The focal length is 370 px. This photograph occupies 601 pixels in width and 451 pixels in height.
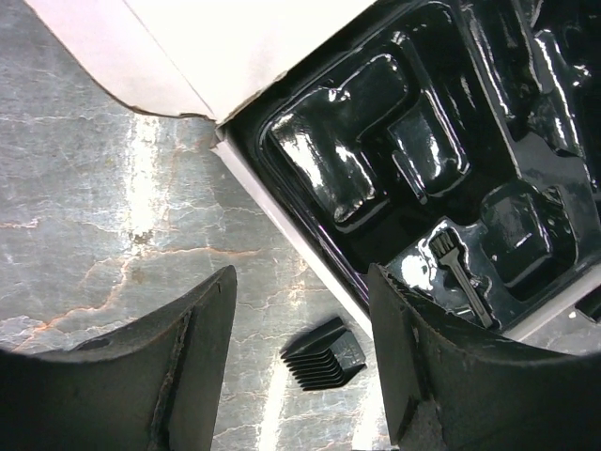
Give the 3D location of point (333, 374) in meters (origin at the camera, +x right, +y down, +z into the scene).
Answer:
(0.020, 0.107, 0.266)

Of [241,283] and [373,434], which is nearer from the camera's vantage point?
[241,283]

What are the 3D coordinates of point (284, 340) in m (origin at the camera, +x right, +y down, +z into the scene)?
(-0.015, 0.081, 0.262)

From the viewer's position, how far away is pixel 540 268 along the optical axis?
23.4 centimetres

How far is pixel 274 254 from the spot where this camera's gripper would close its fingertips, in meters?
0.089

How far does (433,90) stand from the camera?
0.663ft

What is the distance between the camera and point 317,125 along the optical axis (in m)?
0.200

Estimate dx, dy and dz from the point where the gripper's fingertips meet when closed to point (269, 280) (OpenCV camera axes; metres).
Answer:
(-0.022, 0.017, 0.093)

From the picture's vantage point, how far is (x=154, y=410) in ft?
0.227

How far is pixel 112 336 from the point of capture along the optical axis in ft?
0.262

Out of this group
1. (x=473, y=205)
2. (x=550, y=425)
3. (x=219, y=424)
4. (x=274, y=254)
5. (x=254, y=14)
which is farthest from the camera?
(x=219, y=424)

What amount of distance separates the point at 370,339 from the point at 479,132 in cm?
16.6

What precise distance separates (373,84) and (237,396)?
233 millimetres

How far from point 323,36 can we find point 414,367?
0.122 meters

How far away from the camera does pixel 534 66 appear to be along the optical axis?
177mm

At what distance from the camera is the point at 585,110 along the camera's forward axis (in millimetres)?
190

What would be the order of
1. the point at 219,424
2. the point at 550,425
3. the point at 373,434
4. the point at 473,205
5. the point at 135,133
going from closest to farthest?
the point at 550,425
the point at 135,133
the point at 473,205
the point at 219,424
the point at 373,434

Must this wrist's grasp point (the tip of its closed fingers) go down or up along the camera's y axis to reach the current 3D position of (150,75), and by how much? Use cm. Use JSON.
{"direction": "up", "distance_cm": 6.0}

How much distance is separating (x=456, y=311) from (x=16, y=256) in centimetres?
25.4

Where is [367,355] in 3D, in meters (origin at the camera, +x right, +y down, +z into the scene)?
(0.048, 0.100, 0.285)

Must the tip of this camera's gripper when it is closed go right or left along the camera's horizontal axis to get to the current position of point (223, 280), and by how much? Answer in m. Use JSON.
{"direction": "left", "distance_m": 0.026}

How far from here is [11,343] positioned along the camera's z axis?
0.720 feet

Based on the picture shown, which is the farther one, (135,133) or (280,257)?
(280,257)

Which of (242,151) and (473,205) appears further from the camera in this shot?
(473,205)

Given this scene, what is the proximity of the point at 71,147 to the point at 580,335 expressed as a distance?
0.426 m

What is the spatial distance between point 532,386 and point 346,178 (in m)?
0.179

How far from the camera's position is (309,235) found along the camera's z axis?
173 millimetres
